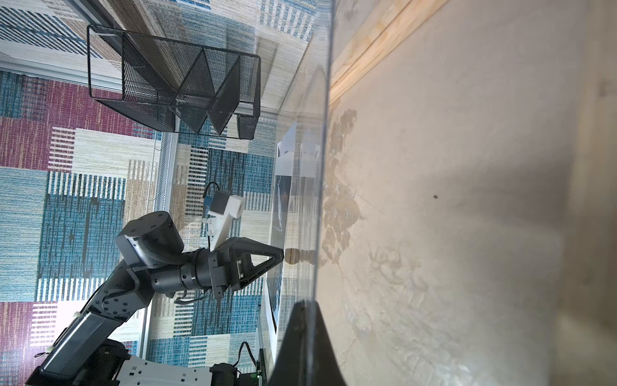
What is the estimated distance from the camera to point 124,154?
2.485 feet

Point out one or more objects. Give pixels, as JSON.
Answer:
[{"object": "clear pane", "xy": [317, 167]}]

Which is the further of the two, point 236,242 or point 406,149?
point 236,242

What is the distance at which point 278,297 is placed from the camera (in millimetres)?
454

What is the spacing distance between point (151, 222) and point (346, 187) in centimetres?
29.1

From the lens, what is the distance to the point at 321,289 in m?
0.245

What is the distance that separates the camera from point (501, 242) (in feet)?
0.264

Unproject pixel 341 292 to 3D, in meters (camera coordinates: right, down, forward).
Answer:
(0.033, 0.088, 0.199)

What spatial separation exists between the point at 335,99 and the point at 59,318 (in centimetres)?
108.7

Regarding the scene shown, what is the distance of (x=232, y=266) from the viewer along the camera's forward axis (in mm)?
331

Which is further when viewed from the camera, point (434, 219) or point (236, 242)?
point (236, 242)

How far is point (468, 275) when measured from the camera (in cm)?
9.1

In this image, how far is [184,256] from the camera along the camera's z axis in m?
0.341

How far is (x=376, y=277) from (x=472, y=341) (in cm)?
6.6

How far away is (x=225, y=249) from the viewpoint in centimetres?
32.7

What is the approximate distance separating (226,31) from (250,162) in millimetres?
468

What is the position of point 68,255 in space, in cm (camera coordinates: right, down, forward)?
(-78.6, 20.3, 71.9)

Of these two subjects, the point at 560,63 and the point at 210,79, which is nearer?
the point at 560,63
